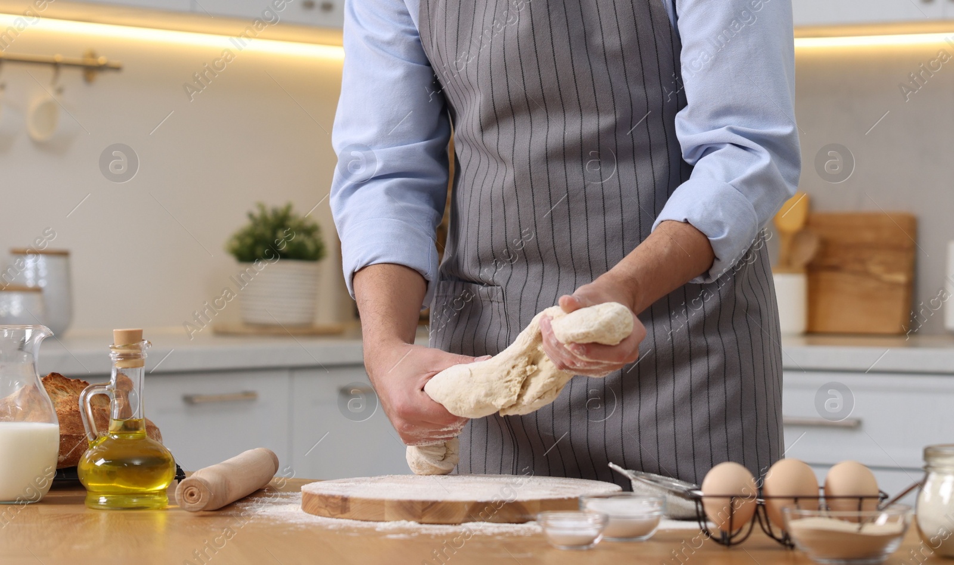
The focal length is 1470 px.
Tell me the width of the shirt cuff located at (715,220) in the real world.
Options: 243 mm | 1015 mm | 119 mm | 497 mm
119 mm
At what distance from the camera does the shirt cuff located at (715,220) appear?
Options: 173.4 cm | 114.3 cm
173.4 cm
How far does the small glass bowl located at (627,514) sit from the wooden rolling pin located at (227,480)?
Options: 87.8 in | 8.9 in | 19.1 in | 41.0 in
19.1 in
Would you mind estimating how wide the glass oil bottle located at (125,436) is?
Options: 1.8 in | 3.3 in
3.3 in
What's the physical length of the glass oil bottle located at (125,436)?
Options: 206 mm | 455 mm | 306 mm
206 mm
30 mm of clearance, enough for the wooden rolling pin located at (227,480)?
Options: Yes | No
No
